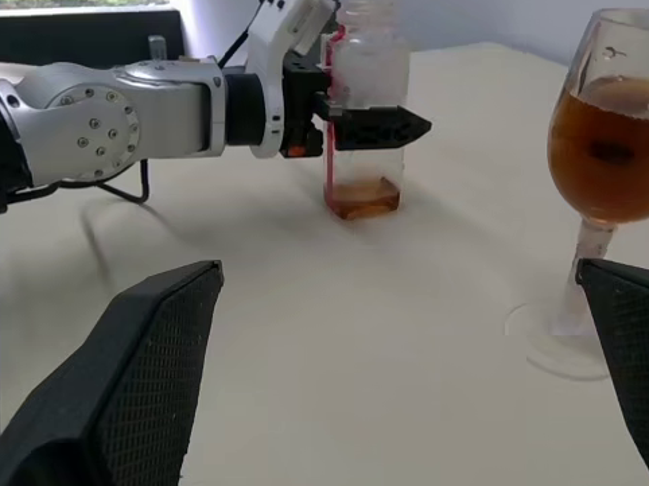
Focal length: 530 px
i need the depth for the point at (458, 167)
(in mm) 498 mm.
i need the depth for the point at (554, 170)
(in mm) 252 mm.
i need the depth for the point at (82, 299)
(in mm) 332 mm.
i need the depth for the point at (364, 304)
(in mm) 328 mm.
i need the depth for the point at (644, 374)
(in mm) 80 mm.
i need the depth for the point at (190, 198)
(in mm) 445 mm.
